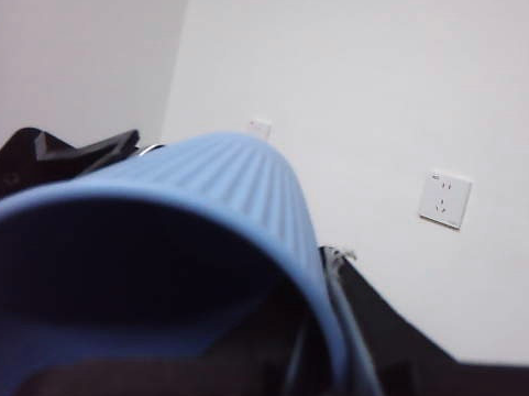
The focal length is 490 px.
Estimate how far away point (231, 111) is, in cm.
115.8
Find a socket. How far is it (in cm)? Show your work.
Position in the image: (444, 197)
Edges: (437, 224), (451, 174)
Span in the image = sqrt((451 - 437)^2 + (224 - 174)^2) = 52 px
Real span: about 9.4 cm
Depth = focal length * real span / span in the image = 490 * 9.4 / 52 = 88.6 cm
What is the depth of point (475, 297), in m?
0.861
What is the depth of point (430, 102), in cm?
91.3
